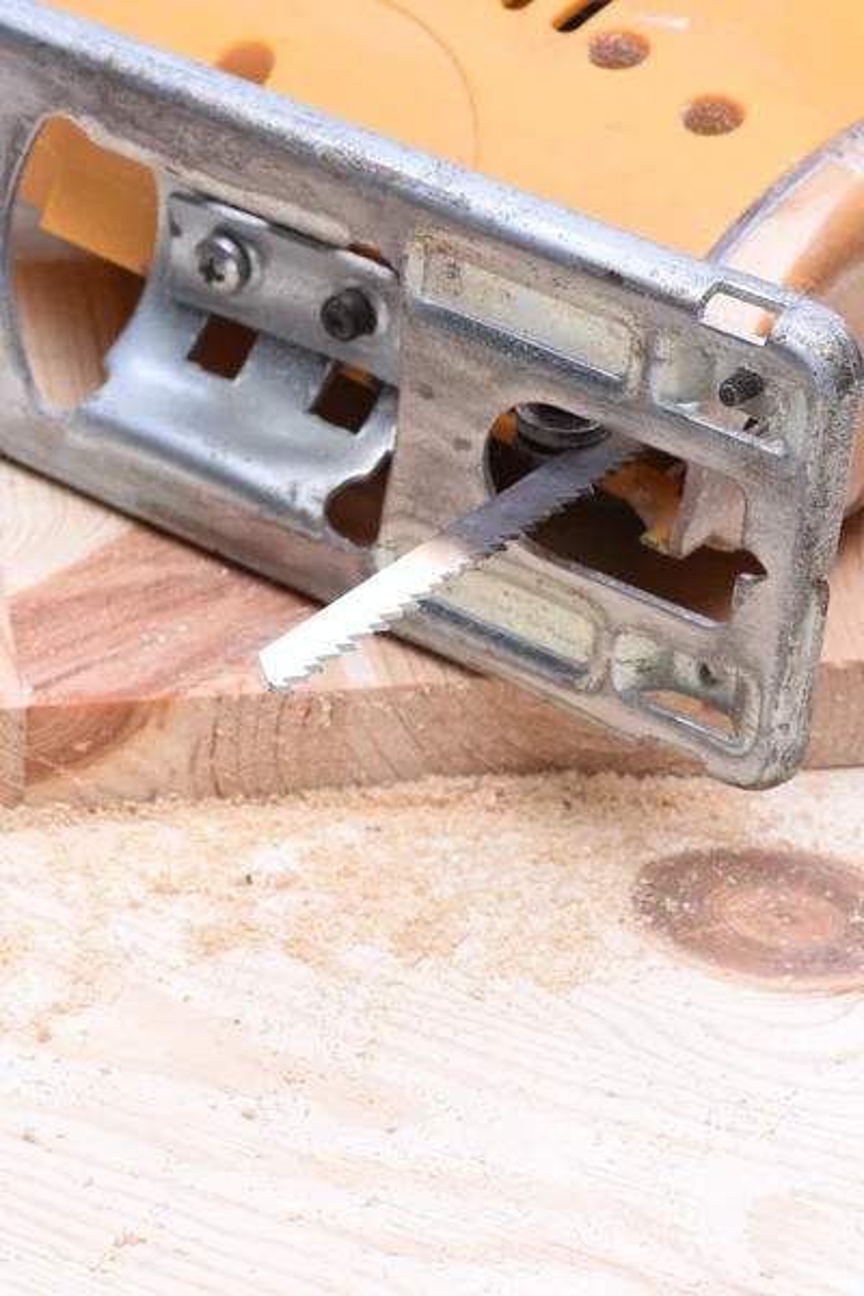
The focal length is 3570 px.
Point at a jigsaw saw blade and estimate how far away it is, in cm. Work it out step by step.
Position in the image: (441, 562)
Edges: (264, 675), (631, 441)
Size in pixels = √((631 − 264)² + (675 − 441)²) = 435 px
Physical size ≈ 6.3 cm
Depth = focal length × physical size / size in pixels = 3570 × 6.3 / 435 = 51.7 cm
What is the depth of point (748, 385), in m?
0.497
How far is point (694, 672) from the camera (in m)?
0.527
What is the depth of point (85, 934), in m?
0.528
